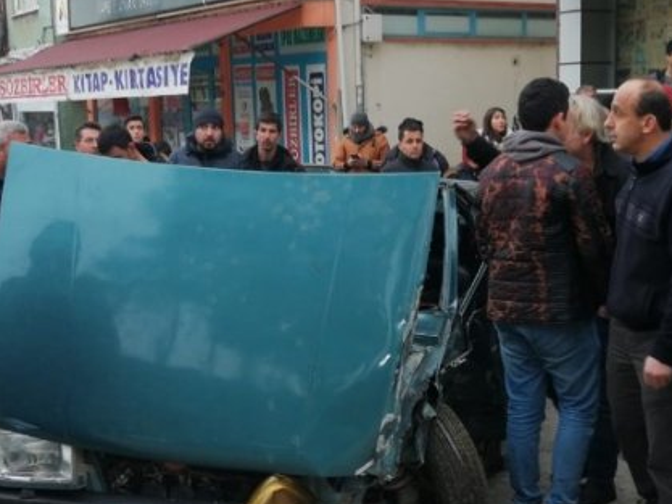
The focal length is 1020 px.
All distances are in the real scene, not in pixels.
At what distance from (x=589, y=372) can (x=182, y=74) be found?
10.7 metres

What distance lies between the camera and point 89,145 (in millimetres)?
6668

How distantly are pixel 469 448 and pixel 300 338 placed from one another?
1.03m

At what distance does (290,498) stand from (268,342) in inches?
21.0

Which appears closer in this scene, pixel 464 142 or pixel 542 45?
pixel 464 142

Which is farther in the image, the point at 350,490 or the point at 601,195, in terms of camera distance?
the point at 601,195

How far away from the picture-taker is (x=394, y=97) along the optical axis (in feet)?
46.3

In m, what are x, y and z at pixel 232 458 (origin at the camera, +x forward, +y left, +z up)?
(3.38, 0.34, -0.69)

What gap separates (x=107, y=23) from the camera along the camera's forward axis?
19000 millimetres

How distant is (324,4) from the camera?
13792mm

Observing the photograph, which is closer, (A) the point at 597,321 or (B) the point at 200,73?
(A) the point at 597,321

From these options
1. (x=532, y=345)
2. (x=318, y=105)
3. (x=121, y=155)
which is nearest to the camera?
(x=532, y=345)

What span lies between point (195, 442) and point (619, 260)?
1730 mm

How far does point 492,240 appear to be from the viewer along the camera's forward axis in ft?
14.2

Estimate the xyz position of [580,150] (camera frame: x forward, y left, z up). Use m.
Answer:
(4.49, -1.07, 0.44)

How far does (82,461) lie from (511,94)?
12494 millimetres

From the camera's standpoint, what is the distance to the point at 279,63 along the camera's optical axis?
1540 centimetres

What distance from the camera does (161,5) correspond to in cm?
1709

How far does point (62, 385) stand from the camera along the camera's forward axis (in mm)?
3475

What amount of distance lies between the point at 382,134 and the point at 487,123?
1506 mm

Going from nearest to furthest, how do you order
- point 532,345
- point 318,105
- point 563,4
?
point 532,345
point 563,4
point 318,105

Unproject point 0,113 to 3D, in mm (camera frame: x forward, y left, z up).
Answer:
(27057, 8889, 3670)

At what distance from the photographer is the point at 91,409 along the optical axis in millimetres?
3442
